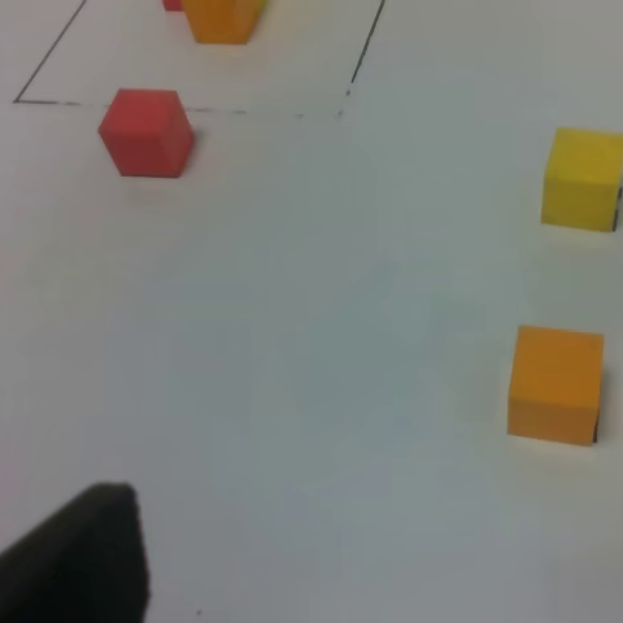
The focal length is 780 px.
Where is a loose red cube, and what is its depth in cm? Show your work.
Position in the image: (144, 133)
Edge pixels: (99, 133), (194, 133)
Size in pixels = 194 - 99 = 95 px
Actual size ~ 6.1 cm
Distance = focal length * actual size / size in pixels = 780 * 6.1 / 95 = 50.1 cm
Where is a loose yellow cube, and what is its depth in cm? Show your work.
Position in the image: (583, 179)
Edge pixels: (576, 227), (588, 130)
Size in pixels = sqrt((588 - 576)**2 + (227 - 130)**2) = 98 px
Actual size ~ 5.3 cm
Distance = focal length * actual size / size in pixels = 780 * 5.3 / 98 = 42.2 cm
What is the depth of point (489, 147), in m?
0.496
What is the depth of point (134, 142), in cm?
46.4
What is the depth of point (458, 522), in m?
0.346
